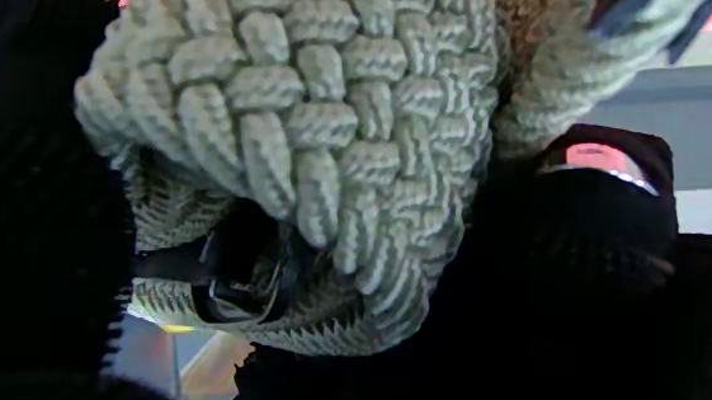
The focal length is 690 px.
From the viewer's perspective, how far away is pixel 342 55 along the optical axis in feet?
0.248

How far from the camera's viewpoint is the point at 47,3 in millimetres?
86

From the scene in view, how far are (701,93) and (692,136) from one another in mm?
34

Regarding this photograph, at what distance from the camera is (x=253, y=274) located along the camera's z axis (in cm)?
9.7

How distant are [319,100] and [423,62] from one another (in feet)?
0.046

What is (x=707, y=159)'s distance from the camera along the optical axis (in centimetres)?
45.9

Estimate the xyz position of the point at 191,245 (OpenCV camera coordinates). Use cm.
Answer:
(-2.3, 0.6, 9.9)

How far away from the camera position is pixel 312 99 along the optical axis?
7.3cm

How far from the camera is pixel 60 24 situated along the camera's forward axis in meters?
0.086

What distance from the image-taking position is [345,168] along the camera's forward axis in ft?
0.244

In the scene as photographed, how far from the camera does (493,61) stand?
85mm

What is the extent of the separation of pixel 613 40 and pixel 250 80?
0.037 m

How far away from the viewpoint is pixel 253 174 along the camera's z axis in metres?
0.072

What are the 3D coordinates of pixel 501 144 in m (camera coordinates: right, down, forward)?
(0.019, -0.007, 0.090)

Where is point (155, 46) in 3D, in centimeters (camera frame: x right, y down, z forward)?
(-2.1, -1.6, 7.2)

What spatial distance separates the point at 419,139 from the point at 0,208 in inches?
1.69
